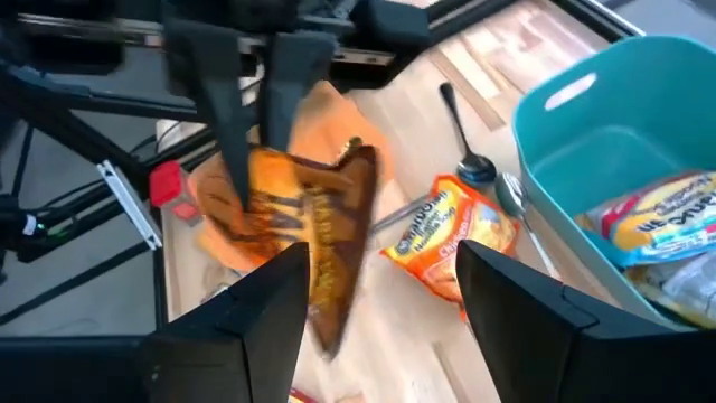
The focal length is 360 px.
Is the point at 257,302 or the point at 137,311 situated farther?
the point at 137,311

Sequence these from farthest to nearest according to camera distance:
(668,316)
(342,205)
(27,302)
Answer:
(27,302), (668,316), (342,205)

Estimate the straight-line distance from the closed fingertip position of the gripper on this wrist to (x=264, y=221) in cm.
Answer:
6.6

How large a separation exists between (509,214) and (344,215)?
34.2cm

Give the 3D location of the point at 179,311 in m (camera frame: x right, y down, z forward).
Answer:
(-0.247, 0.158, 0.507)

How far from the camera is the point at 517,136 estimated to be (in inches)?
13.66

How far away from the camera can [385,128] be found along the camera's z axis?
1.818 feet

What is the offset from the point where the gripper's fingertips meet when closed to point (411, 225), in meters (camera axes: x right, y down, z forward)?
(0.053, 0.013, 0.313)

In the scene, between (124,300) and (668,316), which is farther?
(124,300)

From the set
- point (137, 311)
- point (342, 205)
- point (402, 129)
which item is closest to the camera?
point (342, 205)

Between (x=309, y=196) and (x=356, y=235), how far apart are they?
26 millimetres

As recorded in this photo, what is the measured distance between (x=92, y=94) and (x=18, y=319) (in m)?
2.002

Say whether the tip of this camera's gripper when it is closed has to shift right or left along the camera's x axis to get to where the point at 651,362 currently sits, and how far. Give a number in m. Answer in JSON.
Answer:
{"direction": "right", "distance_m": 0.029}

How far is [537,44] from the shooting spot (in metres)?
0.540

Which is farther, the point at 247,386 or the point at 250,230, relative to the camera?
the point at 250,230

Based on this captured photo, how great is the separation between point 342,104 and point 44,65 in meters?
0.452

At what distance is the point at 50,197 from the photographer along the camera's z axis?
223.8 centimetres

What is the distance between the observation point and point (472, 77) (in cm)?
54.8

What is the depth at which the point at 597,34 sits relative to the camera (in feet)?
1.687

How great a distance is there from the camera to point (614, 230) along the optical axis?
12.84 inches

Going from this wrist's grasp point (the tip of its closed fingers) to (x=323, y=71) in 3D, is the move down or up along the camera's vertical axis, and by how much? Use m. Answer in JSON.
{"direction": "up", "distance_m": 0.082}

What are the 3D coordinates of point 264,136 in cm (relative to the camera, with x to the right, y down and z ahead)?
(-4.2, -2.9, 16.8)

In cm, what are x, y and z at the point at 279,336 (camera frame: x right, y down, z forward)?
(-1.6, 2.9, 7.5)

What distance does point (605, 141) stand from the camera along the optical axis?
433 millimetres

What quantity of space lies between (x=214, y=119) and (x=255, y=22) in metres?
0.047

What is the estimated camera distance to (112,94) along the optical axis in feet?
1.618

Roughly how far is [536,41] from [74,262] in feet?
7.410
